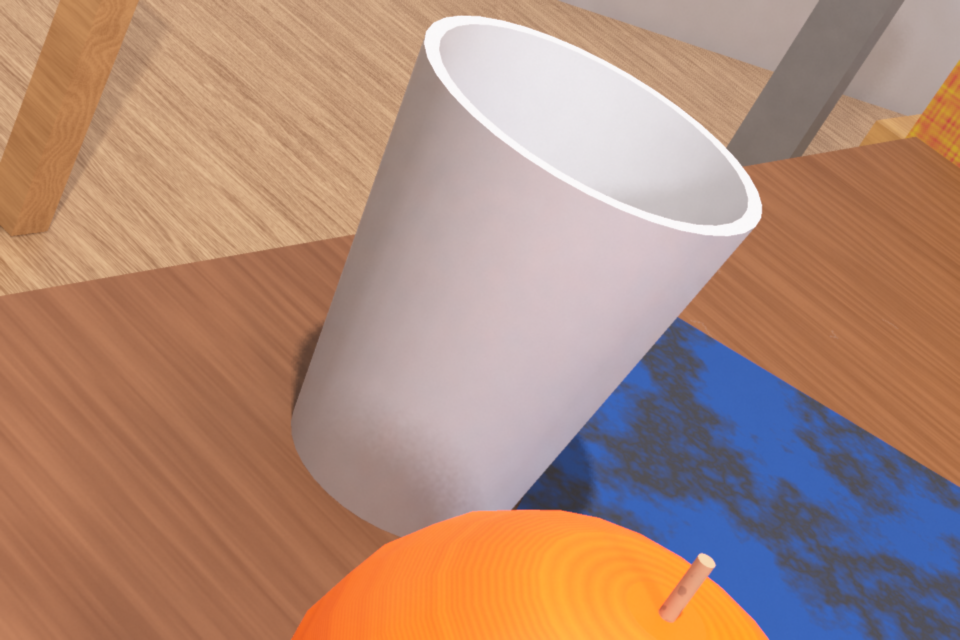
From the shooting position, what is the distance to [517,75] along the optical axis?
12.78 inches

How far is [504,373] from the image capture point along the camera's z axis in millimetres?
289

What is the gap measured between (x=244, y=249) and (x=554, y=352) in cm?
194.3

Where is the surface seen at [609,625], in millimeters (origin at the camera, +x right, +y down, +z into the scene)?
(16, 39, 194)

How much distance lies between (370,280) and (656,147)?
0.072 meters

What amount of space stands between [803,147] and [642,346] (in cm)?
180.8

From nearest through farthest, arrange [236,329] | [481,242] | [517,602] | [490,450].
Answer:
1. [517,602]
2. [481,242]
3. [490,450]
4. [236,329]

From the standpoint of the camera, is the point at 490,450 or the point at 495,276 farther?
the point at 490,450

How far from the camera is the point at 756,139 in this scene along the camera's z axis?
205.4cm

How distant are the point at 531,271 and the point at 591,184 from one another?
2.55 inches

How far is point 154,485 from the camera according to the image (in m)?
0.294

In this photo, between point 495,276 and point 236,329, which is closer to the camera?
point 495,276

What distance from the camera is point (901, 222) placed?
2.134 feet

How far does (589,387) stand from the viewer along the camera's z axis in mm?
298

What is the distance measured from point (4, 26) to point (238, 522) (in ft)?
7.455

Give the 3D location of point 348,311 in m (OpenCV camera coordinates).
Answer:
(-0.026, -0.002, 0.305)

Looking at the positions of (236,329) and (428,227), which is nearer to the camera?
(428,227)

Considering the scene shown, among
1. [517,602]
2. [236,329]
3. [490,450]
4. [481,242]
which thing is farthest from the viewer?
[236,329]

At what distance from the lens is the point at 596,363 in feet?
0.958

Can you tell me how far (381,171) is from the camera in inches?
11.75

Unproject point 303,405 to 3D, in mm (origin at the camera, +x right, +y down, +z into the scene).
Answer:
(-37, 18, 323)

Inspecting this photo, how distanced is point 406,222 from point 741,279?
0.825 ft

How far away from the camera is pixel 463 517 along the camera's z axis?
220mm
